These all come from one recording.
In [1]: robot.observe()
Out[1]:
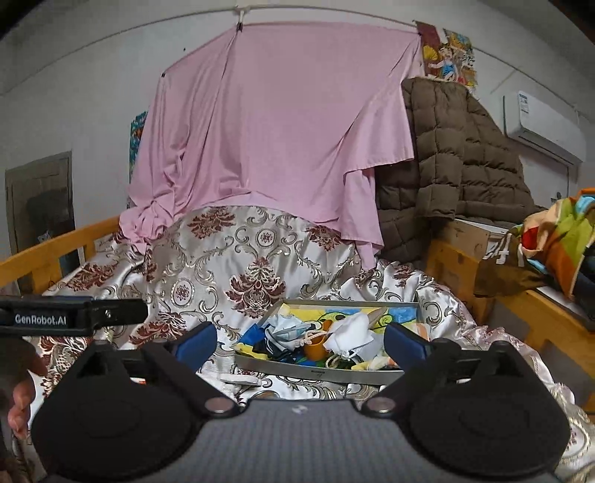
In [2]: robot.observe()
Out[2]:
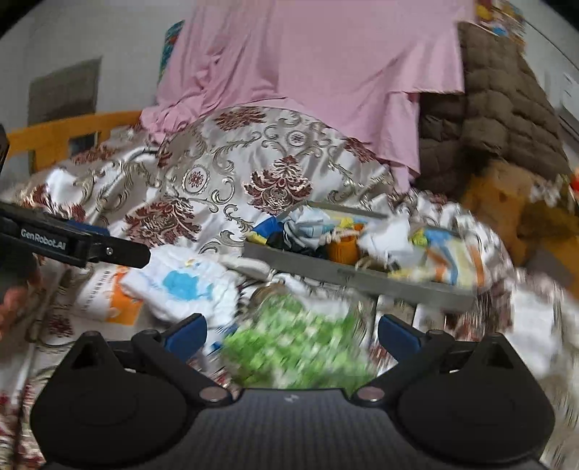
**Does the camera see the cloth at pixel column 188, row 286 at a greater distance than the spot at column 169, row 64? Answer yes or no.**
no

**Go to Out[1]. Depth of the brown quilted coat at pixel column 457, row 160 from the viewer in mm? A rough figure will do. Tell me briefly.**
Roughly 643 mm from the viewpoint.

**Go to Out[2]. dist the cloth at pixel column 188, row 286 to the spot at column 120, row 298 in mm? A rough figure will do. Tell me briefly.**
76 mm

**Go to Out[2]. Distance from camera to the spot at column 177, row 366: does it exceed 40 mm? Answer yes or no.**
yes

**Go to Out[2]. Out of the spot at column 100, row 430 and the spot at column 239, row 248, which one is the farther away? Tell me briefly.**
It would be the spot at column 239, row 248.

